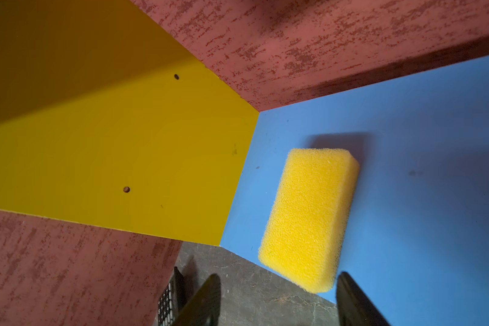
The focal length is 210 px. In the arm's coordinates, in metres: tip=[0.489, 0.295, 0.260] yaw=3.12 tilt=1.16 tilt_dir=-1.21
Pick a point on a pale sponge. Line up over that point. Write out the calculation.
Pale sponge: at (300, 248)
Spot straight below the gripper: (353, 291)
Gap right in the image ≈ -0.030 m
Gap up in the image ≈ 0.029 m
Image right, in the arm's axes = (cos(yaw), sin(yaw)) = (cos(3.12), sin(3.12)) = (-1.000, 0.022)
Image up, in the arm's axes = (-sin(yaw), cos(yaw)) = (-0.022, -1.000)
Move = gap right × image right + gap up × image up = -0.030 × (-1.000, 0.022) + 0.029 × (-0.022, -1.000) = (0.029, -0.030) m
New position = tip + move = (0.489, 0.295) + (0.029, -0.030) = (0.518, 0.265) m
Length of the move = √(0.029² + (-0.030)²) = 0.042 m
Lined up already (within 0.02 m)? 0.042 ≥ 0.02, so no
